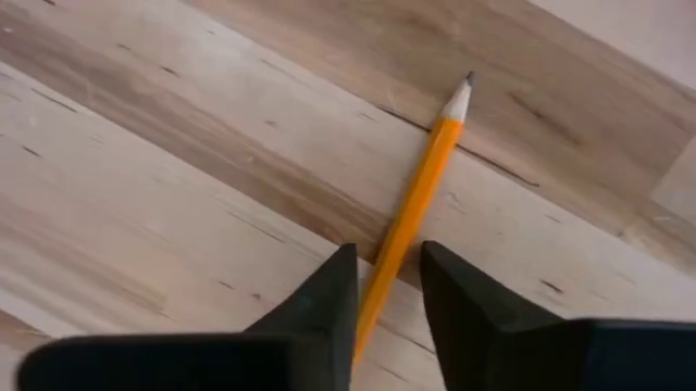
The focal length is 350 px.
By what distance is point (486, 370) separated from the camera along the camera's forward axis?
62mm

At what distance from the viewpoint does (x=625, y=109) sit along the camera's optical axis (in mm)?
74

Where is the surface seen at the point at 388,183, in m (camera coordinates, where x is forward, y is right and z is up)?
(0.083, 0.008, 0.003)

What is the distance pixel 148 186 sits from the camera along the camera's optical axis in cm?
9.0

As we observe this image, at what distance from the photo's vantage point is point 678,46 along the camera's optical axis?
0.07 m

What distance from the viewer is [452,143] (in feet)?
0.26

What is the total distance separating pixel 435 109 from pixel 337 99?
22mm

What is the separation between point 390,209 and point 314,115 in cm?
2.8

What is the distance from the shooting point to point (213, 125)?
0.09 meters

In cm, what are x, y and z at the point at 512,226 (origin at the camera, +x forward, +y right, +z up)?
(8.2, 3.7, -0.7)

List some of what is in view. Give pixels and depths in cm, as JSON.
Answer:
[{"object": "orange pencil", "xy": [419, 196], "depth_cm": 8.2}]

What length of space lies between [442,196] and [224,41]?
6.1 cm

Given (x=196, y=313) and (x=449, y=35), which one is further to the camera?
(x=196, y=313)

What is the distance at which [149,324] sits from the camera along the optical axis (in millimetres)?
99

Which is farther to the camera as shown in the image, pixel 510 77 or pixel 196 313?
pixel 196 313

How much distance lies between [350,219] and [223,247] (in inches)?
1.34

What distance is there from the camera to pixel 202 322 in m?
0.10
